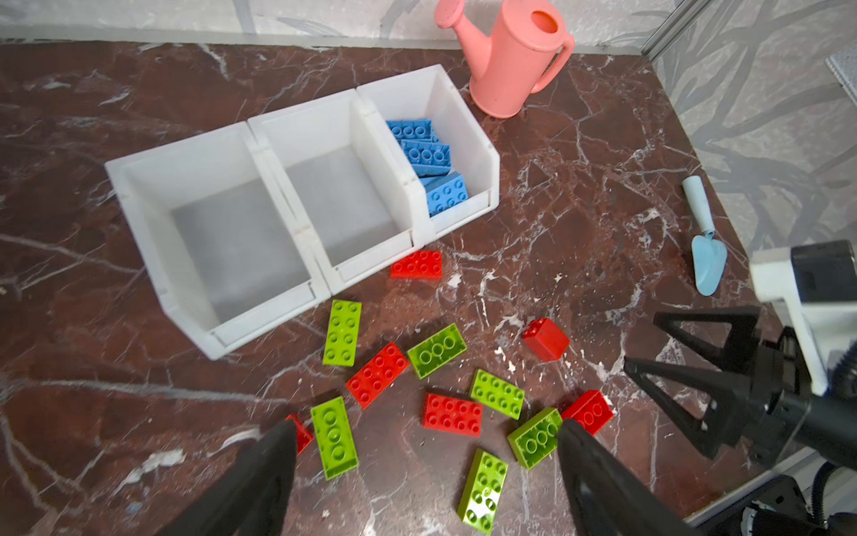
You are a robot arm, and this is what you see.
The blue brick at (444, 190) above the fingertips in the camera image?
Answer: Yep.
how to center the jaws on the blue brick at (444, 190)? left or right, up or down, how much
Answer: Right: 3 cm, up: 0 cm.
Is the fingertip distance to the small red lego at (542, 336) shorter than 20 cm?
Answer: Nope.
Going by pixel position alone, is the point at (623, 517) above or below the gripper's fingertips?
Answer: Below.
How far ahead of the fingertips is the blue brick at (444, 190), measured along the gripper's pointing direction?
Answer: 30 cm.
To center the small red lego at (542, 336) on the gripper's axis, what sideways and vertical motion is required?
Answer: Right: 14 cm, down: 15 cm.
